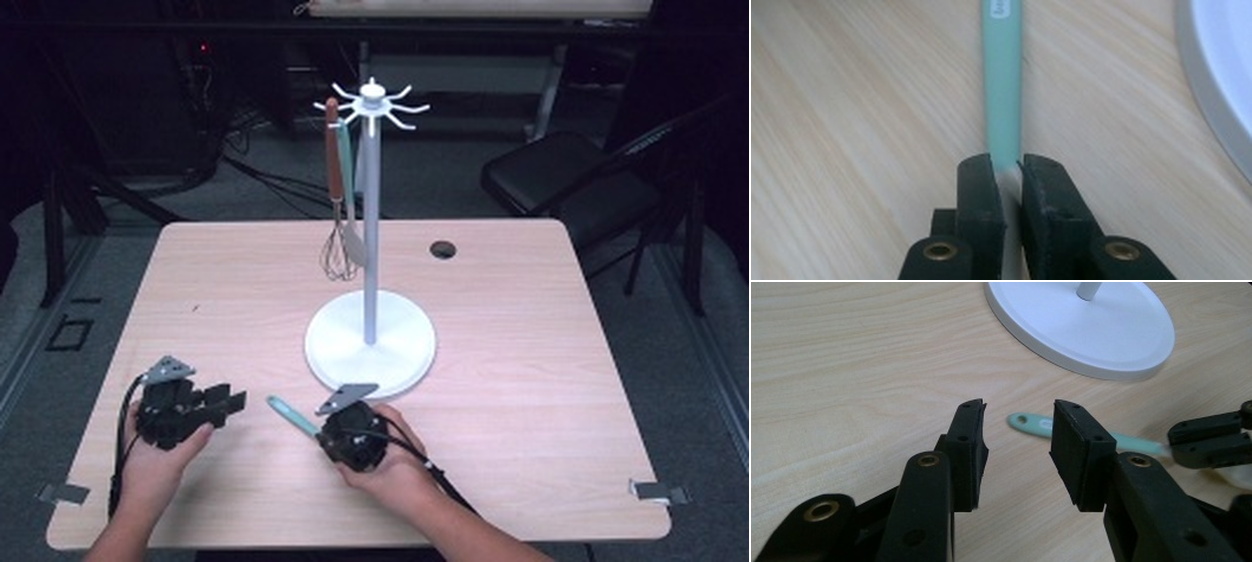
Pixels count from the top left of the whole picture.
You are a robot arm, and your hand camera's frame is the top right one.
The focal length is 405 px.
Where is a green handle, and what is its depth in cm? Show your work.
Pixel: (1002, 62)
Opposite edges: (984, 62), (1023, 61)
Apparent size = sqrt((1023 - 984)^2 + (62 - 61)^2) = 39 px
Real size ≈ 1.2 cm
Distance from the camera = focal length * real size / apparent size = 405 * 1.2 / 39 = 12.5 cm
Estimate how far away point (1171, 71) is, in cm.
14.3
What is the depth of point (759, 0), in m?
0.171
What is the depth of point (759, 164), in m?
0.139
